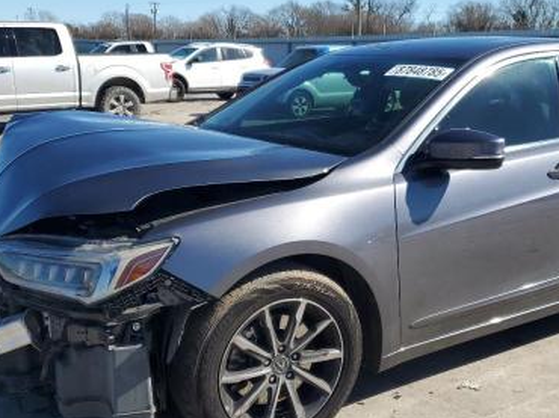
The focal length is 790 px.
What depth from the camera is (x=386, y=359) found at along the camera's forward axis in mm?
3506

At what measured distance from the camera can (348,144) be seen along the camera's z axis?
142 inches

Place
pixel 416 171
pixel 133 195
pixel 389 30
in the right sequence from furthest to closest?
1. pixel 389 30
2. pixel 416 171
3. pixel 133 195

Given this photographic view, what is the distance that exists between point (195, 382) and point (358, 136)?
1374mm

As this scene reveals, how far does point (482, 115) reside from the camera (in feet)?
12.4

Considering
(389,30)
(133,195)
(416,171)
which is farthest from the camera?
(389,30)

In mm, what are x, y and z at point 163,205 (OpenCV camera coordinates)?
(-441, -10, 3092)

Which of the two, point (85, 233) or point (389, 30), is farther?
point (389, 30)

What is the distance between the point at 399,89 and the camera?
12.6 feet

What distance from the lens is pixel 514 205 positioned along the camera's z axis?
371 cm

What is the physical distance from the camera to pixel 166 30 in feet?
270

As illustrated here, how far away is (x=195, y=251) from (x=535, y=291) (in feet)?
6.22

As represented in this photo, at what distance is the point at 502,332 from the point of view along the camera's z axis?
4548 millimetres

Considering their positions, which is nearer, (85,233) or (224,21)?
(85,233)

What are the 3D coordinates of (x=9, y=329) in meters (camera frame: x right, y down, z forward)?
(-0.98, 0.44, 2.95)

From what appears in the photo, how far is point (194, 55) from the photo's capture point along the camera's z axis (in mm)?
24273

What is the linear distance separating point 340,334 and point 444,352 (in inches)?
47.8

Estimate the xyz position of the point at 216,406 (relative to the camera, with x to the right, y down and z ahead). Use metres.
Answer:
(-0.24, 0.76, 3.04)

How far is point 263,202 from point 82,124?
132 centimetres

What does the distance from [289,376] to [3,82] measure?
12.5 meters

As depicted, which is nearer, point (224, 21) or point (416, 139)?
point (416, 139)

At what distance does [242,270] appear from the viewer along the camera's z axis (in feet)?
9.84

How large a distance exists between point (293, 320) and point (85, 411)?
0.86m
